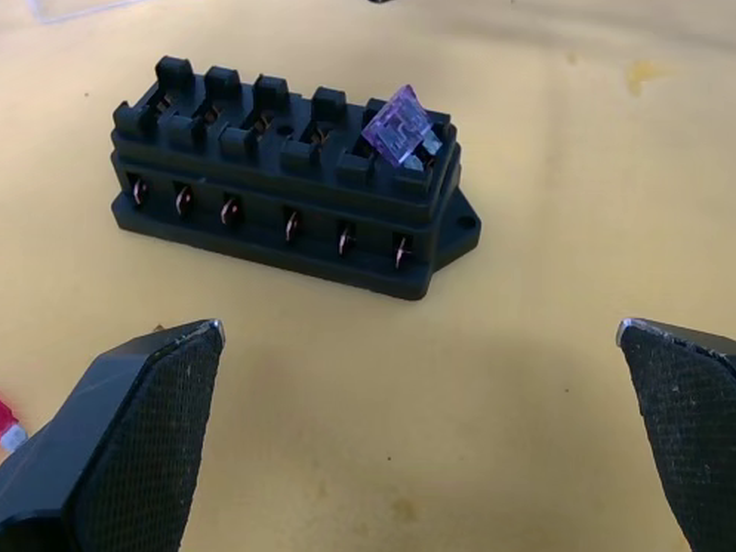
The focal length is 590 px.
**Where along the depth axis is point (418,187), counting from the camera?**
approximately 139 millimeters

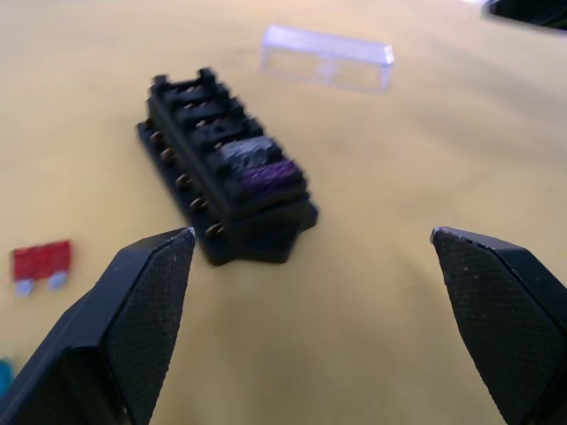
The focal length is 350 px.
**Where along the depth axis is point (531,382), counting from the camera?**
approximately 62 millimeters

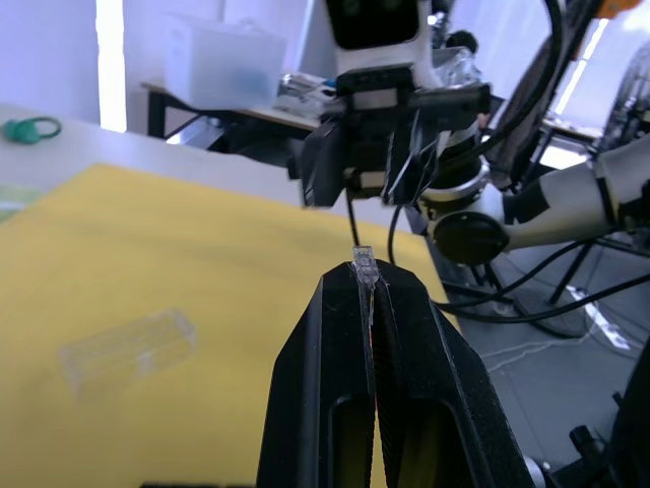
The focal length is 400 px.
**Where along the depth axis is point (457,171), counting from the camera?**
approximately 337 millimeters

